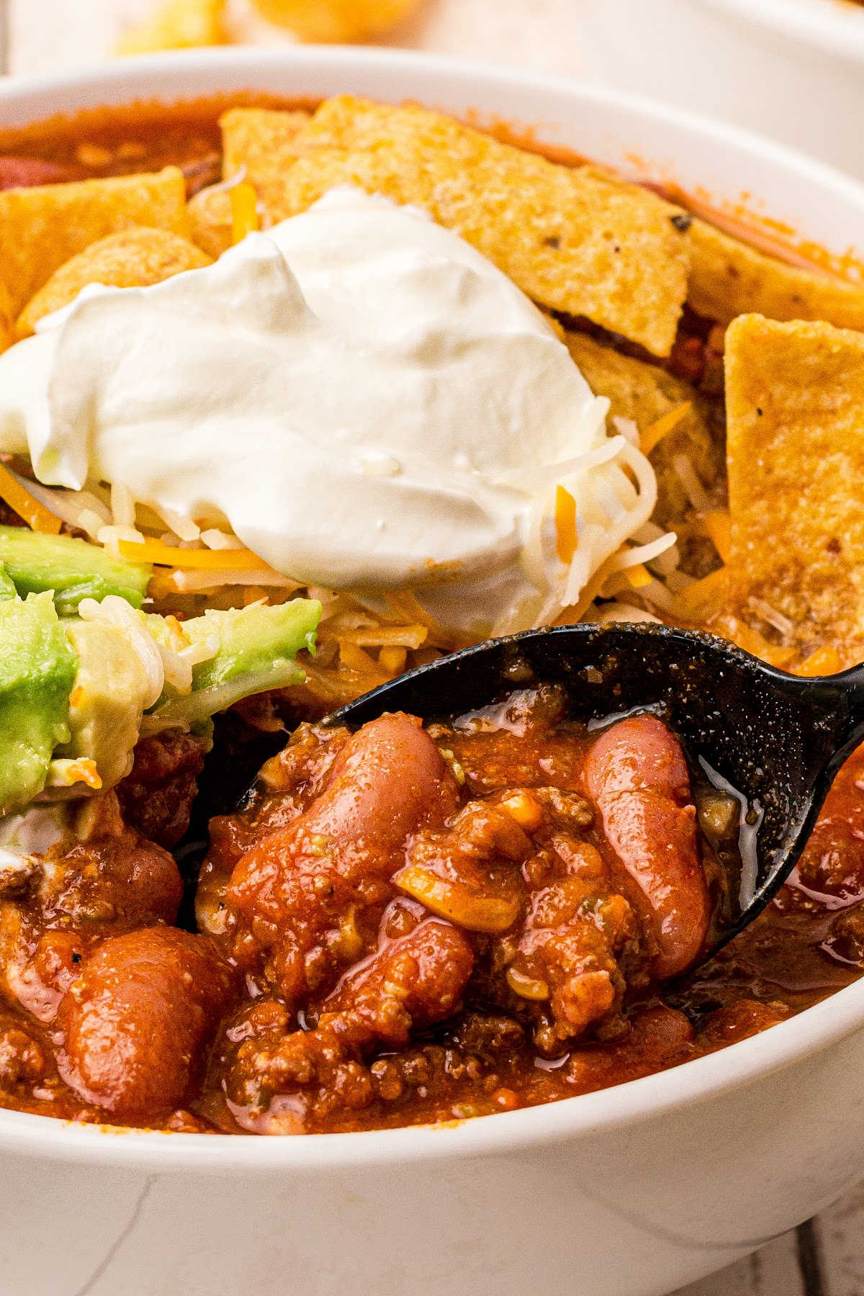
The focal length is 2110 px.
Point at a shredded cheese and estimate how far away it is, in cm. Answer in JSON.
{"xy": [191, 556], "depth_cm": 19.4}
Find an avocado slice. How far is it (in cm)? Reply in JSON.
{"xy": [238, 657], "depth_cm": 18.4}
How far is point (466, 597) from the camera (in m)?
0.202
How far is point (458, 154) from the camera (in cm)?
22.5
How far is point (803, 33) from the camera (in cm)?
24.7
